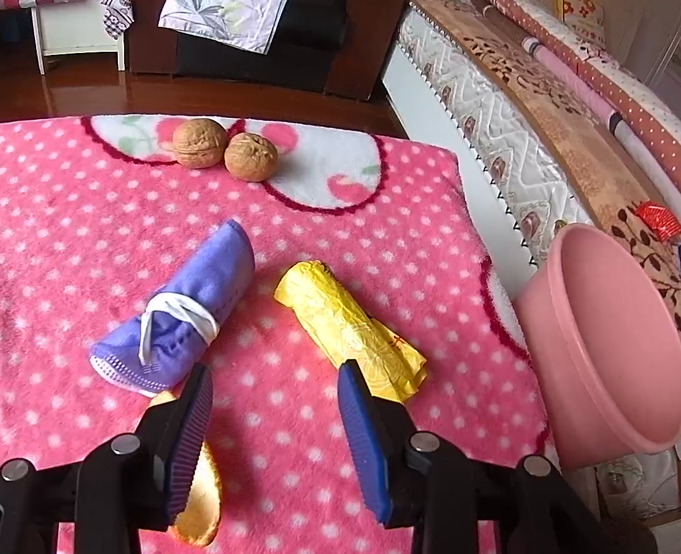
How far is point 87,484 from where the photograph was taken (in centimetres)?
5.4

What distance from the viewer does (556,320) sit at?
0.245 metres

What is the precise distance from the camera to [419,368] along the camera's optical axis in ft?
0.640

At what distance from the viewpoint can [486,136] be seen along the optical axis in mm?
766

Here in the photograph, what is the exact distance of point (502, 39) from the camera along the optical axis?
34.67 inches

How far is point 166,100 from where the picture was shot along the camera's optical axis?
1.084 m

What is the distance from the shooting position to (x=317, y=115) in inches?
48.40

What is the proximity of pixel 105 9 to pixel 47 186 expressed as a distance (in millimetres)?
1230

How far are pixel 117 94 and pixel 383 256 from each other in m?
1.266

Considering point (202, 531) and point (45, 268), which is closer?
point (202, 531)

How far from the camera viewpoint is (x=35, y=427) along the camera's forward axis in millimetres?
129

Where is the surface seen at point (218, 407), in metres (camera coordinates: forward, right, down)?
(0.170, -0.057, 0.063)

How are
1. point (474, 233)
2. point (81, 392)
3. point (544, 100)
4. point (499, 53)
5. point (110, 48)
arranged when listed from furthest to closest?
point (110, 48) > point (499, 53) > point (544, 100) > point (474, 233) > point (81, 392)

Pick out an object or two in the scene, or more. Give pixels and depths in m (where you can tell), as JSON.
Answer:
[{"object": "crumpled yellow wrapper", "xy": [347, 320], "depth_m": 0.193}, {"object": "rolled purple sock", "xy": [181, 308], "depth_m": 0.165}, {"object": "pink bin", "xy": [612, 345]}, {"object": "pink dotted table cover", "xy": [32, 252], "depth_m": 0.175}, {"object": "orange peel", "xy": [200, 501], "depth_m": 0.130}]

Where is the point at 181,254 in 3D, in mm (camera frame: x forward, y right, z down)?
(210, -92, -13)

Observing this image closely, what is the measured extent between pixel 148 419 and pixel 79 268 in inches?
5.80

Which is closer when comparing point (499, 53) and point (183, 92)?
point (499, 53)

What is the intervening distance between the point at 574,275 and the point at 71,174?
47.2cm
